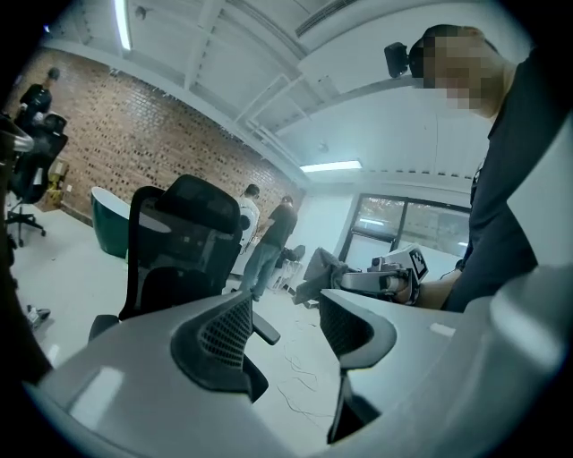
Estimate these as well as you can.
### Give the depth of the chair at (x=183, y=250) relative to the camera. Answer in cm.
47.8 cm.

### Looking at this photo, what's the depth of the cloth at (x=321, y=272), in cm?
19.5 cm.

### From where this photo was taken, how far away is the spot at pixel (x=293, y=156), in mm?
2534 mm.

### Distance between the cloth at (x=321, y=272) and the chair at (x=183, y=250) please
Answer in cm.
55.6 cm.

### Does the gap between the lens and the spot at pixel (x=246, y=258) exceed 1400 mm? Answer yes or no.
Yes.

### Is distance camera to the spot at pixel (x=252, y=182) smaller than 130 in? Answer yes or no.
Yes.

